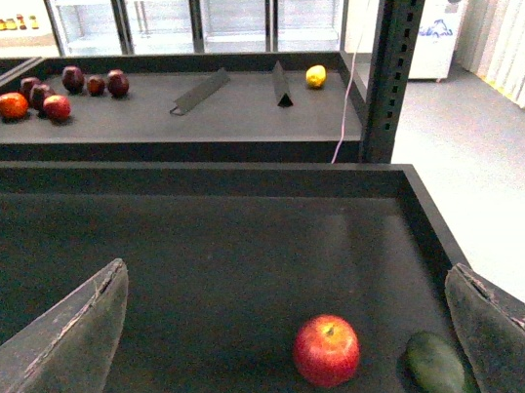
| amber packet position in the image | Not found |
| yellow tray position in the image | Yellow tray not visible |
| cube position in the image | Not visible |
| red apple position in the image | (325, 350) |
